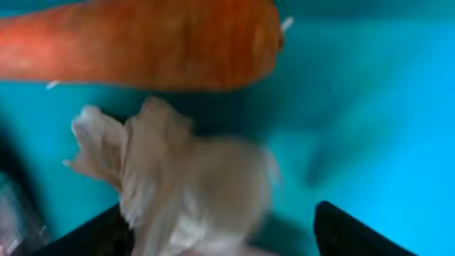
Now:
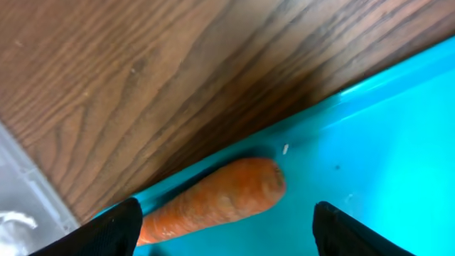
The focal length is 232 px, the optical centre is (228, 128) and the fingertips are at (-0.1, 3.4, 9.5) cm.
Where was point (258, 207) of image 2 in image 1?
[226, 73]
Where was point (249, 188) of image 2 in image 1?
[231, 23]
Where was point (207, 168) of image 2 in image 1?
out of view
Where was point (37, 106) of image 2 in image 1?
out of view
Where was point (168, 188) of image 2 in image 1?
out of view
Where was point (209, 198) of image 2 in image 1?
[140, 14]
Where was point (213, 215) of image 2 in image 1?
[133, 51]
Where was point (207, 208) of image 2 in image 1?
[129, 31]
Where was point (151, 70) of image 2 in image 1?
out of view
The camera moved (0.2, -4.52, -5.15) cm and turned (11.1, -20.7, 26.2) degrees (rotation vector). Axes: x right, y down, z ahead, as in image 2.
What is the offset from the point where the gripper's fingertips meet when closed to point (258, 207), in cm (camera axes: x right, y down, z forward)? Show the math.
Same point in image 1: (226, 73)
Lens distortion: small
With the camera's turn undone = (226, 73) rotated by (-11.1, 20.7, -26.2) degrees = (294, 104)
Parallax in y = 104 - 207 = -103 px
Pixels from centre = 104 - 128 = -24 px
Depth = (focal length × move down - pixels from centre × move ahead) / parallax = (232 × (-4.52) - (-24) × (-5.15)) / (-103) = (-1048.64 - 123.6) / (-103) = -1172.24 / (-103) = 11.4 cm
Right of the camera = (x - centre x) × depth / focal length = (258 - 228) × 11.4 / 232 = 1.5 cm
Down from the camera = (y - centre y) × depth / focal length = (207 - 128) × 11.4 / 232 = 3.9 cm
Offset = (right, down, depth) - fingertips = (1.5, 3.9, 11.4) - (-0.1, 3.4, 9.5) = (1.6, 0.5, 1.9) cm
Would the fingertips close on that exact spot? maybe
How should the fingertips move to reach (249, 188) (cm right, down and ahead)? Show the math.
Same point in image 1: (231, 23)
Lens distortion: small
With the camera's turn undone = (231, 23) rotated by (-11.1, 20.7, -26.2) degrees = (276, 60)
Parallax in y = 60 - 188 = -128 px
Pixels from centre = 60 - 128 = -68 px
Depth = (focal length × move down - pixels from centre × move ahead) / parallax = (232 × (-4.52) - (-68) × (-5.15)) / (-128) = (-1048.64 - 350.2) / (-128) = -1398.84 / (-128) = 10.9 cm
Right of the camera = (x - centre x) × depth / focal length = (249 - 228) × 10.9 / 232 = 1.0 cm
Down from the camera = (y - centre y) × depth / focal length = (188 - 128) × 10.9 / 232 = 2.8 cm
Offset = (right, down, depth) - fingertips = (1.0, 2.8, 10.9) - (-0.1, 3.4, 9.5) = (1.1, -0.6, 1.4) cm
Would the fingertips close on that exact spot? maybe
